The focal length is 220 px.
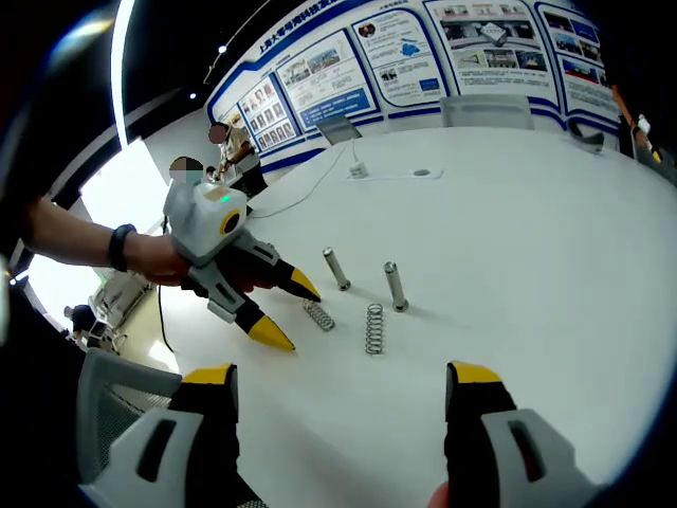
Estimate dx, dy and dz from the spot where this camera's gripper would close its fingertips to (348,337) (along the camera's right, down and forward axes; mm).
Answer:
(1, 14, 90)

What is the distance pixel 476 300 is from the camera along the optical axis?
190 millimetres

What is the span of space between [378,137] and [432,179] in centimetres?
69.9

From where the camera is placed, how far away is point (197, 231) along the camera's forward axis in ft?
0.523

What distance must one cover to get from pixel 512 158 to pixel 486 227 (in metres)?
0.330

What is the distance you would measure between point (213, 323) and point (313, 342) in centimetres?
20.4

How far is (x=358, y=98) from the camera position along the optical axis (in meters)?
1.883

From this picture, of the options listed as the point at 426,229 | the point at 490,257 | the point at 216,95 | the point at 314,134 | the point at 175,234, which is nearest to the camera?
the point at 175,234

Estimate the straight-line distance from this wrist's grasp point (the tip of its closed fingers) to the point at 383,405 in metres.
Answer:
0.066

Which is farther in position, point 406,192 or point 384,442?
point 406,192

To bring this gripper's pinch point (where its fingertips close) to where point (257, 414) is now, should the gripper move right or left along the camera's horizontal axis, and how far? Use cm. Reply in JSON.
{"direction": "left", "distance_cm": 9.0}

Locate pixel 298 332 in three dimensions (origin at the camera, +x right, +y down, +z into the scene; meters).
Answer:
(-0.051, 0.081, 0.242)

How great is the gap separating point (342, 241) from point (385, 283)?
12.4 cm

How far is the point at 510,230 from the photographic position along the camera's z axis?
236 mm

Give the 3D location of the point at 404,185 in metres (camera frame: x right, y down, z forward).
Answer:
(0.128, -0.159, 0.432)

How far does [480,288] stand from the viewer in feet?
0.645

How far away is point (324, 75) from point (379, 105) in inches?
29.32

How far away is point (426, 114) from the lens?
5.409 feet

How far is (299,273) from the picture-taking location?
0.261m

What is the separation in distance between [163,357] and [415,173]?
7.874 ft

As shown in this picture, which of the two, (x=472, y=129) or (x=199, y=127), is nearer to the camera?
(x=472, y=129)

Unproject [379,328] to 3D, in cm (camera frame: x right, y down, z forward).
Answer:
(3.5, 6.5, 20.9)

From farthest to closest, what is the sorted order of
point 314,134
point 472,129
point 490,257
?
point 314,134, point 472,129, point 490,257

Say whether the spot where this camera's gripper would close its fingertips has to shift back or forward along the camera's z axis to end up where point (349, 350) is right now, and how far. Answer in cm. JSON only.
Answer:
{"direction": "forward", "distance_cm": 7.8}

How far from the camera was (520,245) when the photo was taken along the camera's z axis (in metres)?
0.211

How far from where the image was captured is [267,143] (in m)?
3.095

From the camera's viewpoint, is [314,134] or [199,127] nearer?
[314,134]
